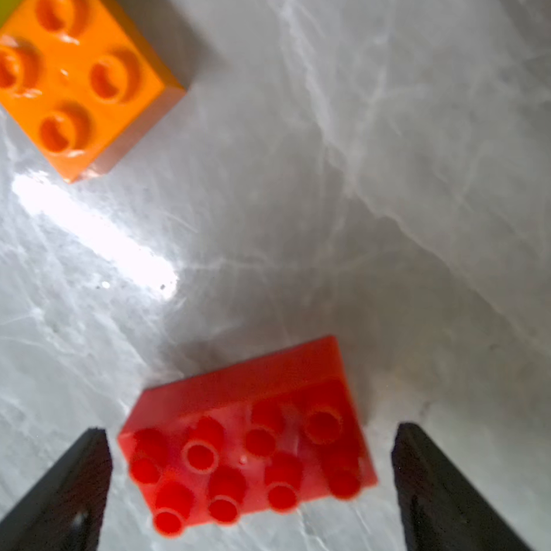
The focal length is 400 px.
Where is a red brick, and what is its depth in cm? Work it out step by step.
Location: (246, 454)
Edges: (132, 479), (355, 412)
Size in the image = sqrt((355 - 132)^2 + (479 - 412)^2) = 233 px
Actual size: about 5.9 cm
Depth = focal length * actual size / size in the image = 400 * 5.9 / 233 = 10.1 cm
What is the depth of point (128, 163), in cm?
10.9
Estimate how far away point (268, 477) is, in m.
0.10
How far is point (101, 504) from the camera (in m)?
0.09
